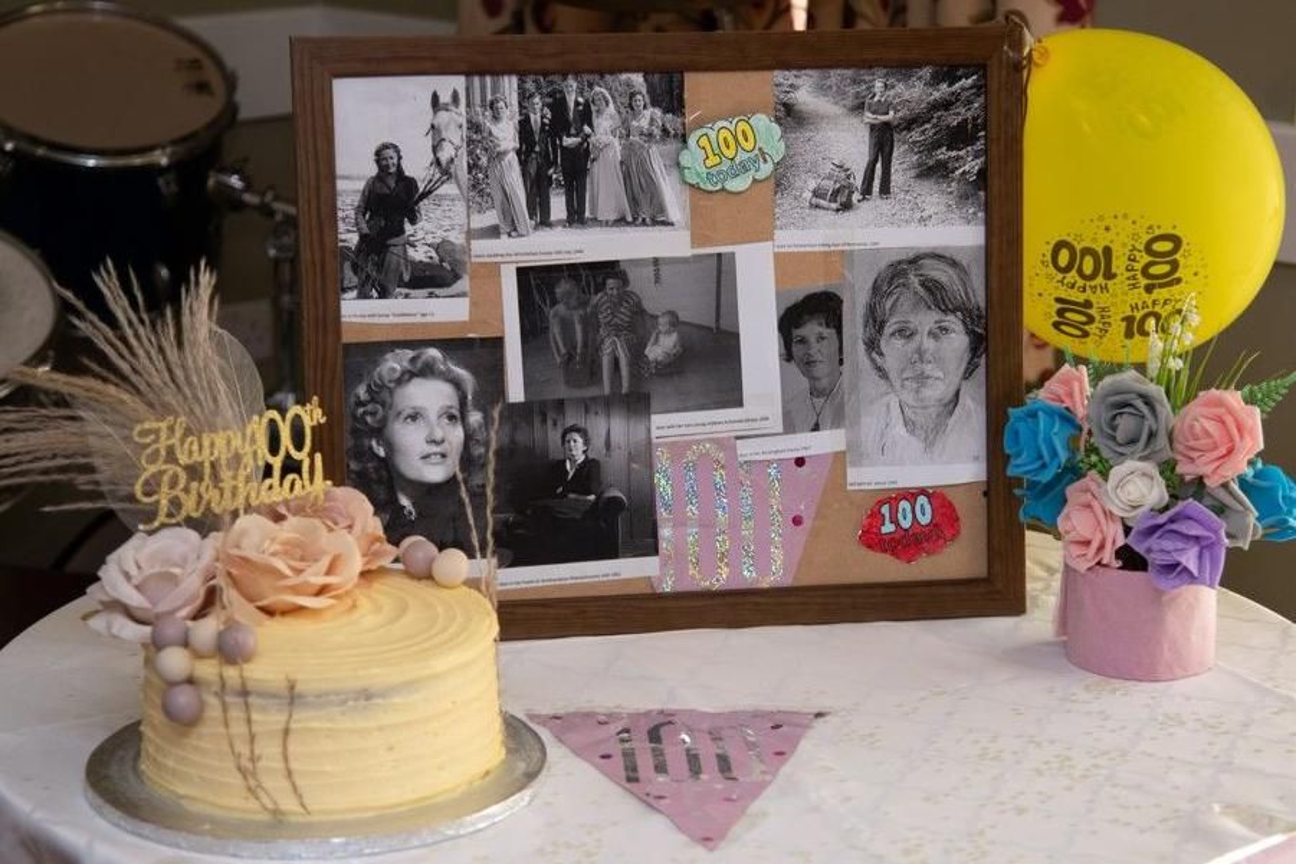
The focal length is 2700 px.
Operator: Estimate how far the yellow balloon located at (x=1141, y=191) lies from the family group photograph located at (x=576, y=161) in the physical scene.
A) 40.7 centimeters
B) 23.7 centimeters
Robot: A
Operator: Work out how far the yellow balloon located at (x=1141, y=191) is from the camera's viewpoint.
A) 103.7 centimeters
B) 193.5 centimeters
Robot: B
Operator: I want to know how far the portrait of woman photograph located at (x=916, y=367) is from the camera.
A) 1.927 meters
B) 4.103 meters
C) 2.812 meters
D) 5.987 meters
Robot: A
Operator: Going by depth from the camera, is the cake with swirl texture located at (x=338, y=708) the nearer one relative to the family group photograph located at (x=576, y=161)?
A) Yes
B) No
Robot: A
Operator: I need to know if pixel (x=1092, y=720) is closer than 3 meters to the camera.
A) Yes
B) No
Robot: A
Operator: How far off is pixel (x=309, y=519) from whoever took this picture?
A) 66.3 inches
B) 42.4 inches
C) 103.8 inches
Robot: A
